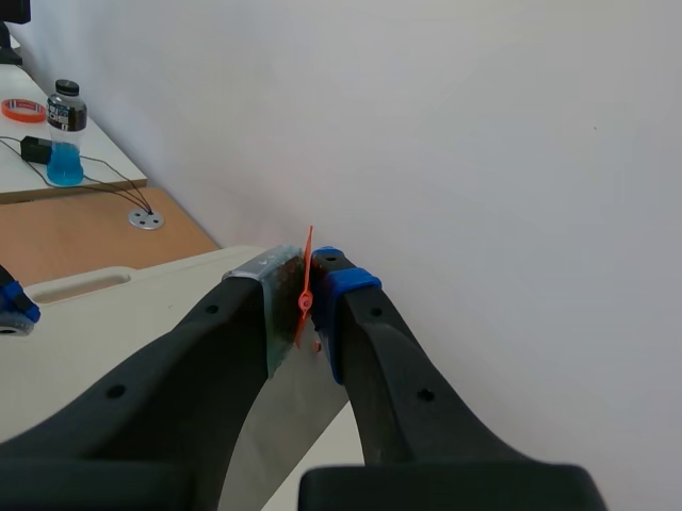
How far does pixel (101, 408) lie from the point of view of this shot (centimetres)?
5.9 cm
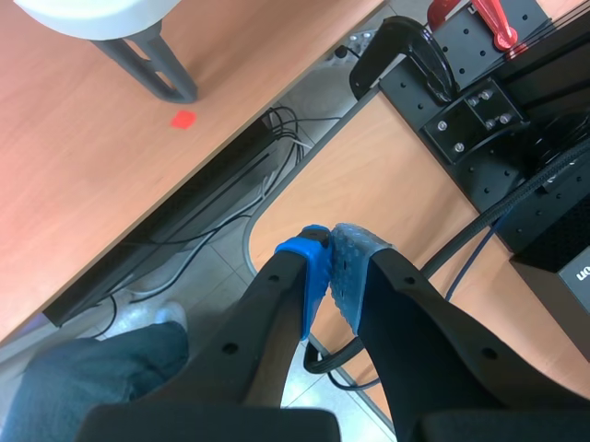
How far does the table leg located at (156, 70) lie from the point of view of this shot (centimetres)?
30.9 cm
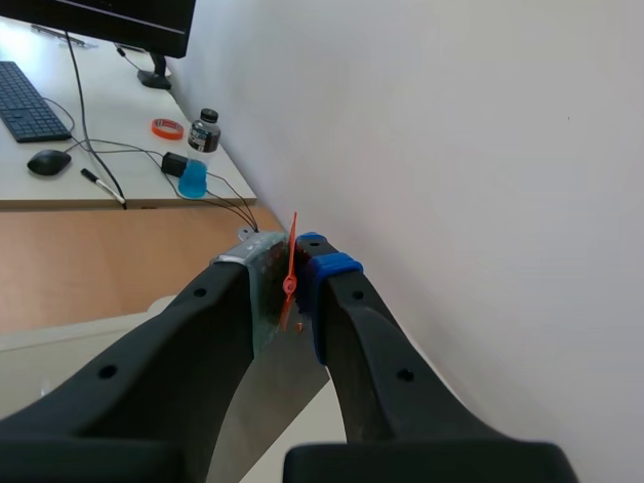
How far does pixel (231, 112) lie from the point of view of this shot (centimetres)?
122.2 cm
